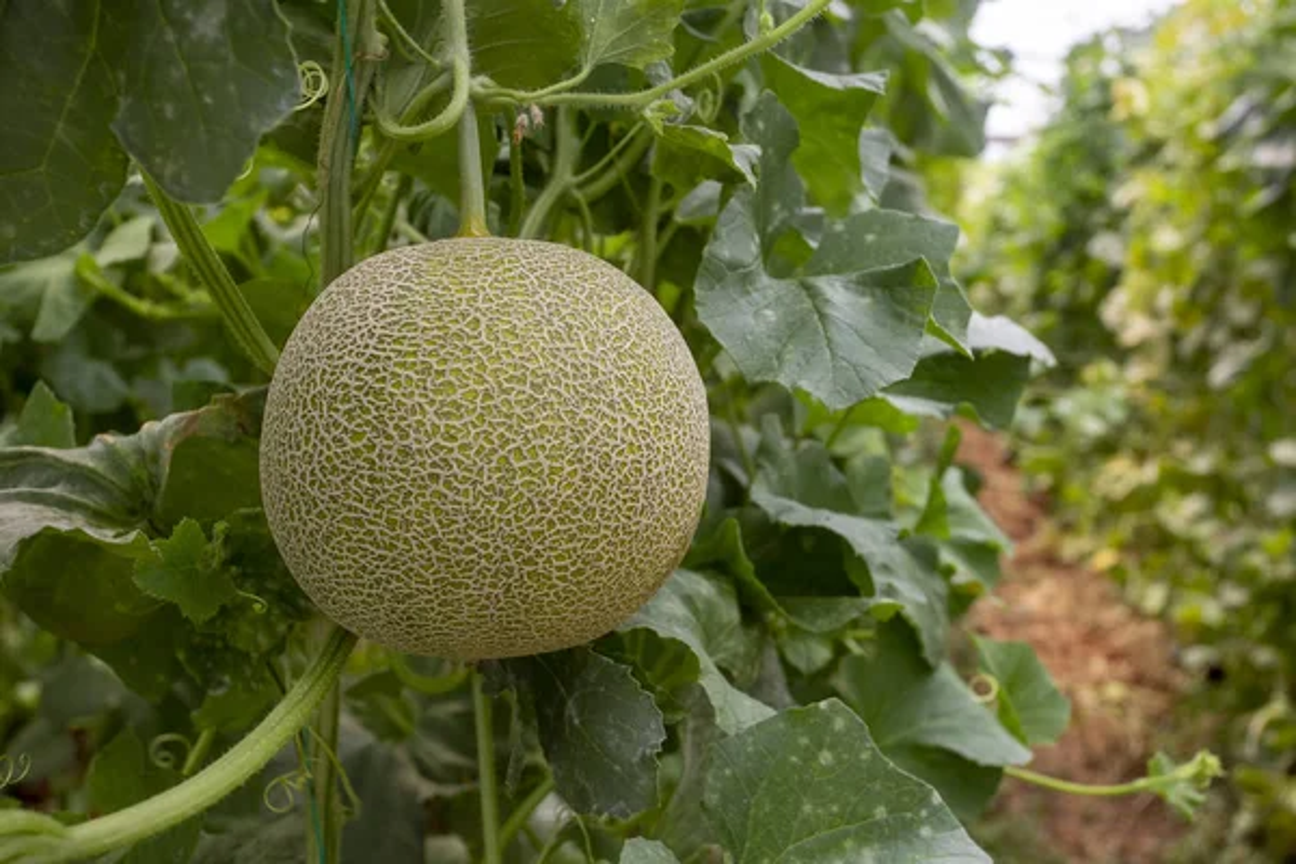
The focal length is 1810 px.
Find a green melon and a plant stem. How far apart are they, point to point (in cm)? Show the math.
Green melon: at (482, 450), depth ≈ 57.3 cm
Plant stem: at (214, 277), depth ≈ 66.7 cm
Difference in the image plane ≈ 12.4 cm
Depth difference = 66.7 - 57.3 = 9.4 cm
Straight-line distance = sqrt(difference in the image plane^2 + depth difference^2) = sqrt(12.4^2 + 9.4^2) = 15.6 cm
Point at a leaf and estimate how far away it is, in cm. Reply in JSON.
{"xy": [811, 316], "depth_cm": 68.5}
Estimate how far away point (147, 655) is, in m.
0.75
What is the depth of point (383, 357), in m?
0.58
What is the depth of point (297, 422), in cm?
58.9
